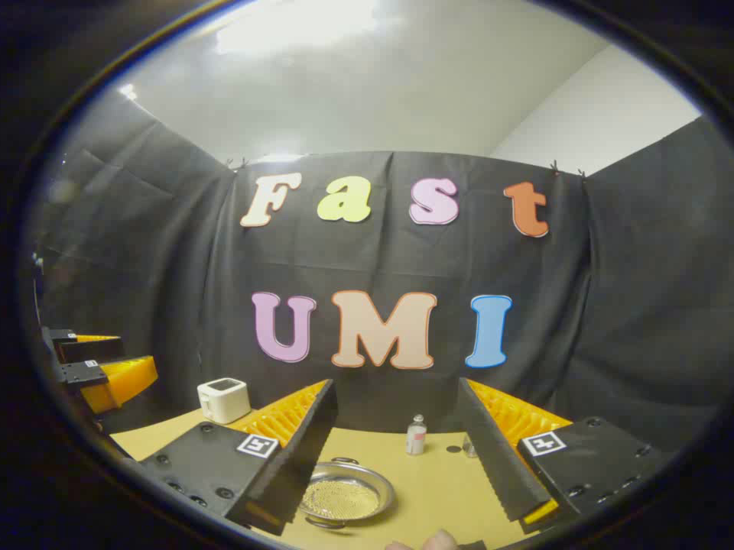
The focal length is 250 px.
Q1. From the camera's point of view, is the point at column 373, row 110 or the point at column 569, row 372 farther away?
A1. Checking the point at column 569, row 372 against the point at column 373, row 110, the farther from the camera turns out to be the point at column 373, row 110.

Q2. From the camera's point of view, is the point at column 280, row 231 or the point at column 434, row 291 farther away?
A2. Checking the point at column 434, row 291 against the point at column 280, row 231, the farther from the camera turns out to be the point at column 280, row 231.

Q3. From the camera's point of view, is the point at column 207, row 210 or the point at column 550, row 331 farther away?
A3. Checking the point at column 550, row 331 against the point at column 207, row 210, the farther from the camera turns out to be the point at column 207, row 210.

